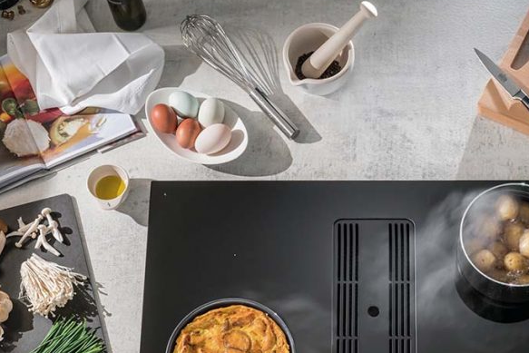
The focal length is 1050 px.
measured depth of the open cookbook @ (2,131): 1.97 m
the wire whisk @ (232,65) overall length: 0.31 m
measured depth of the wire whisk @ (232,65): 1.99 m
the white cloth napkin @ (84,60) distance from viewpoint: 1.95 m
